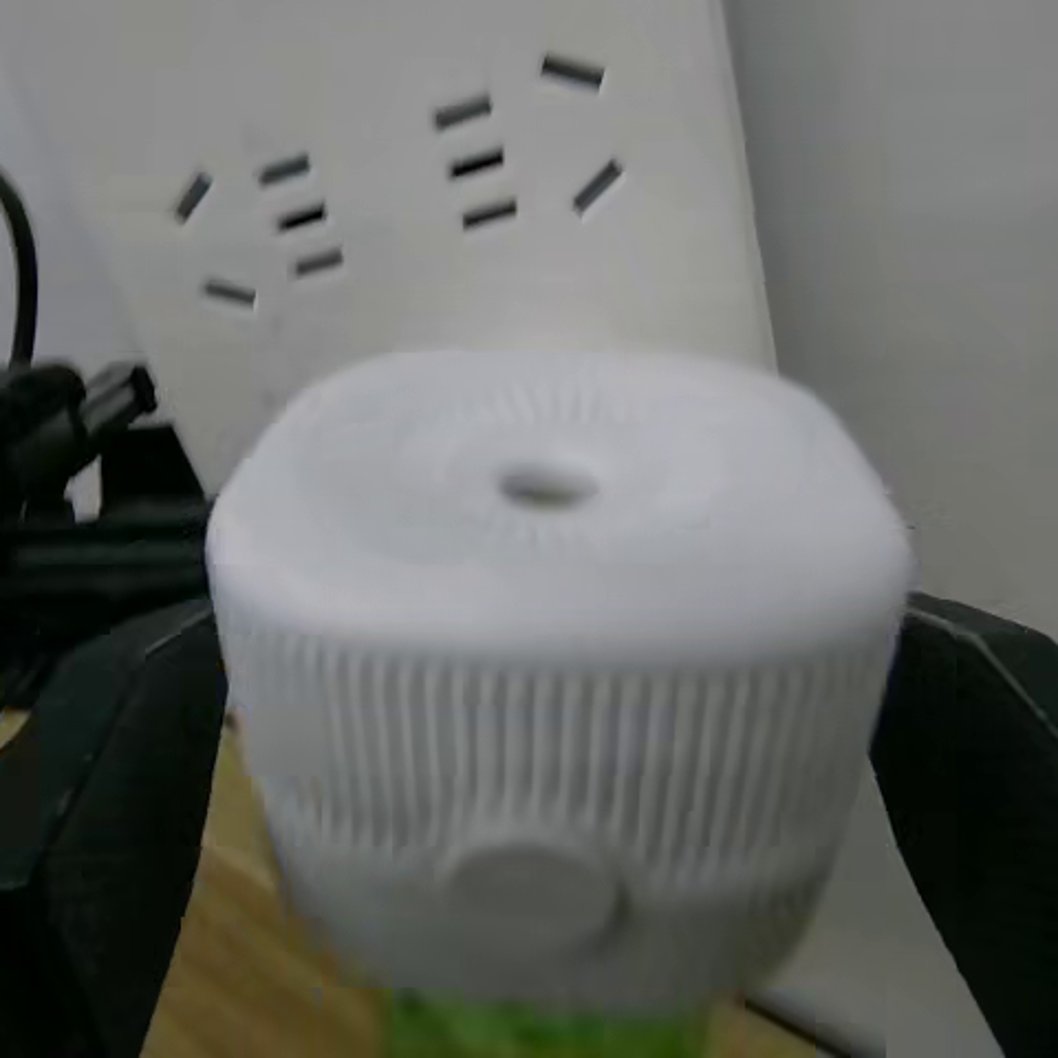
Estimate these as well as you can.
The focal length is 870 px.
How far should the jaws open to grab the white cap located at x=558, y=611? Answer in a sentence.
Side to side, the width of the white cap located at x=558, y=611 is about 54 millimetres.
